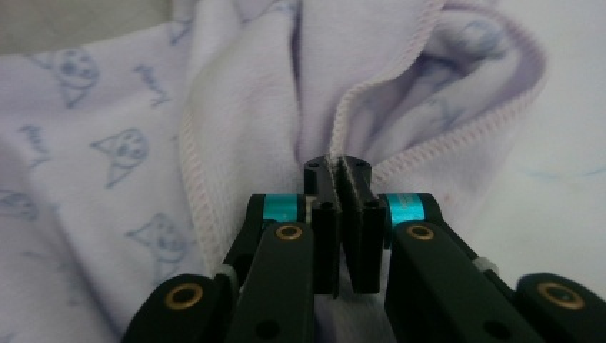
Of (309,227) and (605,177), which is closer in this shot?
(309,227)

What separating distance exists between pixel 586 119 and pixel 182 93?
0.174m

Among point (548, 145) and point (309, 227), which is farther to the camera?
point (548, 145)

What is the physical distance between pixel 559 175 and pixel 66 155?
0.199 meters

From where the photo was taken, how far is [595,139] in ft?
0.406

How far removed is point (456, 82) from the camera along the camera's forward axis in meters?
0.120

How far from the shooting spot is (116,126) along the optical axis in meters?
0.138

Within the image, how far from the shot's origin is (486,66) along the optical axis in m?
0.118

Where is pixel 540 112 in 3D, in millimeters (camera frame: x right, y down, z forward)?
(101, -25, 130)

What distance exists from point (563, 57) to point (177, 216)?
0.182 metres

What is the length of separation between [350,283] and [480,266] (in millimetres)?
34

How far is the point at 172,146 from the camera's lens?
5.14 inches

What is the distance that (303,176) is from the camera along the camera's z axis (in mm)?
108

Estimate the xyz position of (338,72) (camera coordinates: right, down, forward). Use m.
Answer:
(0.015, -0.041, 0.127)

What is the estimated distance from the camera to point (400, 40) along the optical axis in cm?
12.6

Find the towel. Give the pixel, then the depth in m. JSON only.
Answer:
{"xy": [243, 107], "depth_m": 0.115}

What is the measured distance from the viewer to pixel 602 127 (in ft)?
0.411

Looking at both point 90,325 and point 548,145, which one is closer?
point 90,325
